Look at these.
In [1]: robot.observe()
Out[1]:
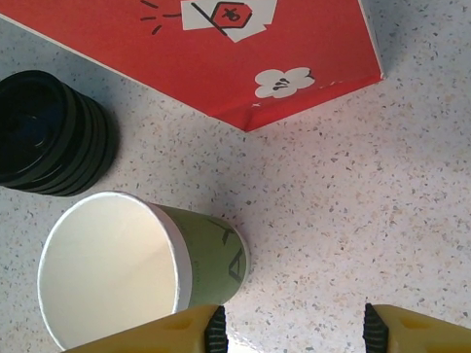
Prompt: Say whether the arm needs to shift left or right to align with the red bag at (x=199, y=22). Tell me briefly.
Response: Confirmed: left.

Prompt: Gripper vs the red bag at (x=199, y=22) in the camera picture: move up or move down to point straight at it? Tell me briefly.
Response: Up, as the camera sees it.

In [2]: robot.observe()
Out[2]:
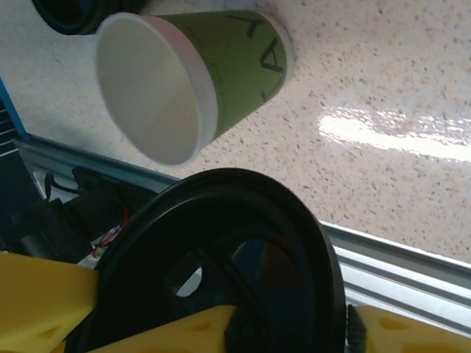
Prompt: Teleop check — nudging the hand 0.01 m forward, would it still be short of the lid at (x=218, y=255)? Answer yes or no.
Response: yes

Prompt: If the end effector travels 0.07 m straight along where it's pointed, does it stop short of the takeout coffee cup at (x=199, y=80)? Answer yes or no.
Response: yes

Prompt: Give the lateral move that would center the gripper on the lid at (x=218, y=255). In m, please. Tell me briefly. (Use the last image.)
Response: About 0.025 m to the left.

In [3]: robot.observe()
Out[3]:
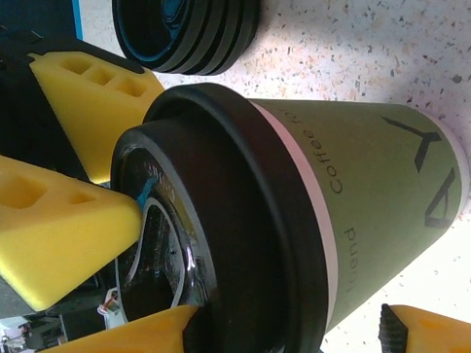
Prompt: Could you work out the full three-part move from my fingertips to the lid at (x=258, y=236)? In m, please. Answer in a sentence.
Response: You'd move 0.008 m to the left, 0.027 m up and 0.002 m back.

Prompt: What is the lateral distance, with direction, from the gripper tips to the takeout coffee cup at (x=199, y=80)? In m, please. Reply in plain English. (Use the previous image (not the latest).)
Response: 0.046 m to the left to line up with the takeout coffee cup at (x=199, y=80).

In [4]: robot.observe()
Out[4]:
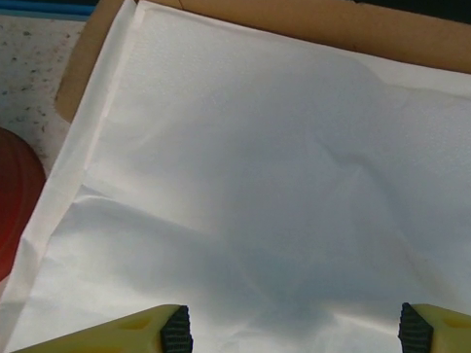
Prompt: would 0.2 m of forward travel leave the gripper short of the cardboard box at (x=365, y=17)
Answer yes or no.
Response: no

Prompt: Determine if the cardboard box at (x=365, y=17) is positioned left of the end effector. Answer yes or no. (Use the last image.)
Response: no

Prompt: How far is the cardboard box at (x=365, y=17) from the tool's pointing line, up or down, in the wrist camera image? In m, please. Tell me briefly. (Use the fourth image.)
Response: Approximately 0.064 m up.

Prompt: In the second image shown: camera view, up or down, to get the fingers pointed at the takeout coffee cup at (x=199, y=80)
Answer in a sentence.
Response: Go up to aim at the takeout coffee cup at (x=199, y=80).

